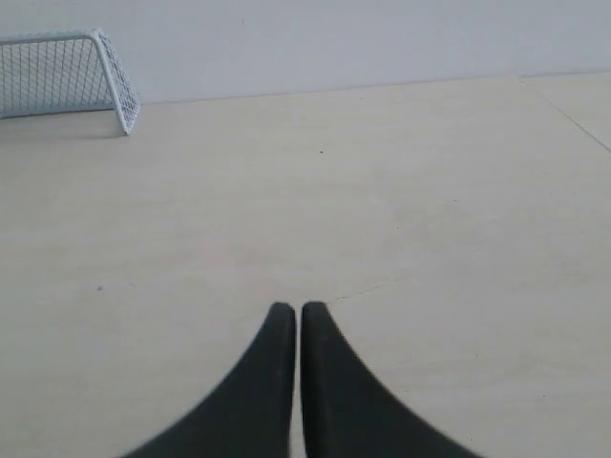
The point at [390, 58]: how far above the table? 4.1 cm.
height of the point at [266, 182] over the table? 0.0 cm.
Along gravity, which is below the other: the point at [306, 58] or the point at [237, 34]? The point at [306, 58].
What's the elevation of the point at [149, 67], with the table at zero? 5.2 cm.
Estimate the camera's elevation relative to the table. 26.9 cm.
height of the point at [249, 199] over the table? 0.0 cm.
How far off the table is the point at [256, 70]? 3.8 cm.
